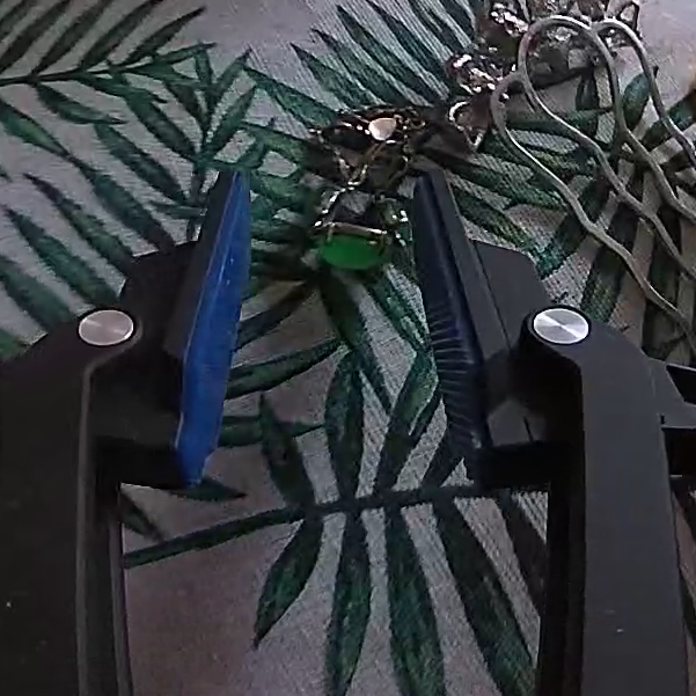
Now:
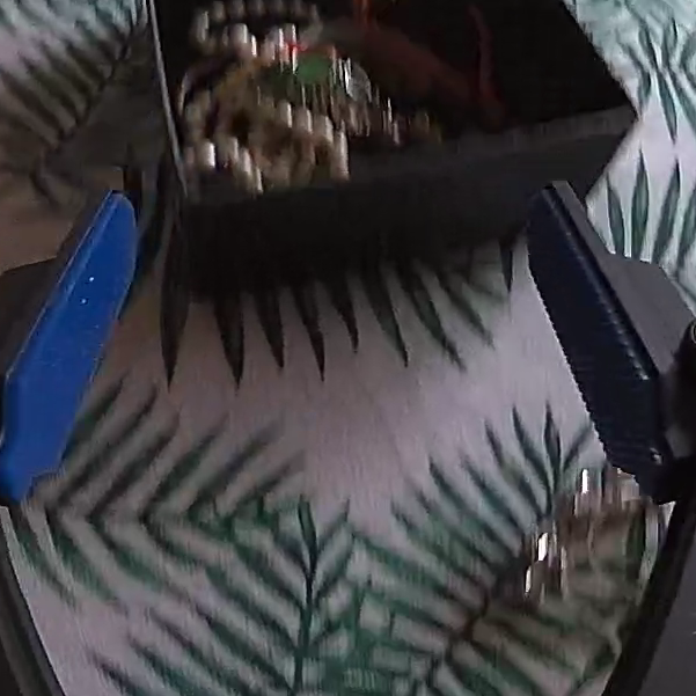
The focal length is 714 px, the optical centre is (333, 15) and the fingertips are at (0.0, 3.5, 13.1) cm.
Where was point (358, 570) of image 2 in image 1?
[259, 113]
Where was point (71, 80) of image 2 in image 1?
out of view
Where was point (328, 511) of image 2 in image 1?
[228, 56]
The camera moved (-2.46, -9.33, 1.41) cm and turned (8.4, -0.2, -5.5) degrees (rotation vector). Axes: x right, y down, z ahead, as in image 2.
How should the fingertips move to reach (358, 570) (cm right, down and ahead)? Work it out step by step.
In image 1: (259, 113)
Lens distortion: too large to triangulate
Depth ≈ 13.5 cm
Right of the camera ≈ 0.6 cm
Down from the camera ≈ 13.5 cm
Offset = (right, down, depth) - fingertips = (0.6, 13.5, 13.5) - (0.0, 3.5, 13.1) = (0.6, 10.0, 0.4) cm
If I closed now, would that point be between the fingertips? no
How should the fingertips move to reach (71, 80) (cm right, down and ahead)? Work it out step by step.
In image 1: out of view, so can't triangulate
Depth ≈ 24.6 cm
Right of the camera ≈ -9.5 cm
Down from the camera ≈ 2.4 cm
Offset = (right, down, depth) - fingertips = (-9.5, 2.4, 24.6) - (0.0, 3.5, 13.1) = (-9.5, -1.1, 11.5) cm
If I closed now, would that point be between the fingertips? no
